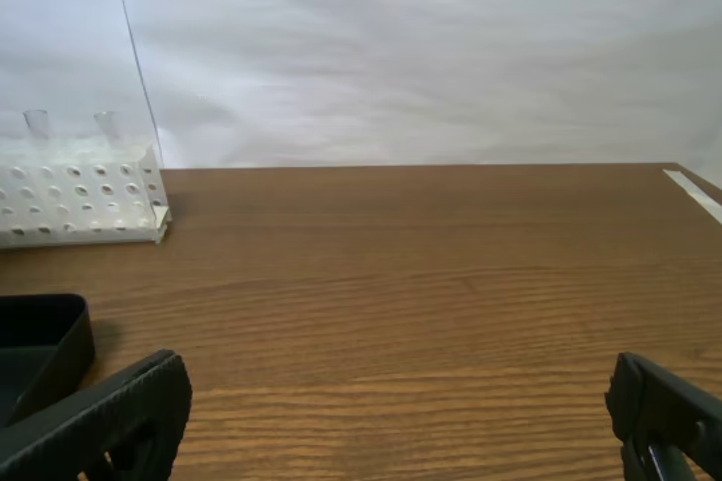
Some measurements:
If I wanted my jaws lined up with the black tray at (32,341), how far would I slide sideways in m? Just the number. Count right as positive.
-0.269
If the hand keeps moving straight where it points, how far until the fingertips are level with the black tray at (32,341) in m? Just the number.
0.167
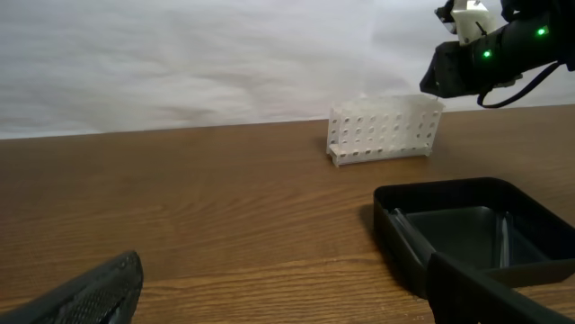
If I wanted my jaws lined up with the black tray at (472,219), how far would I slide sideways in m? Just the number. Use signs: + is right.
0.227
If the hand keeps moving straight where it points, how far until the fingertips are level with the black tray at (472,219) in m? Just the number.
0.240
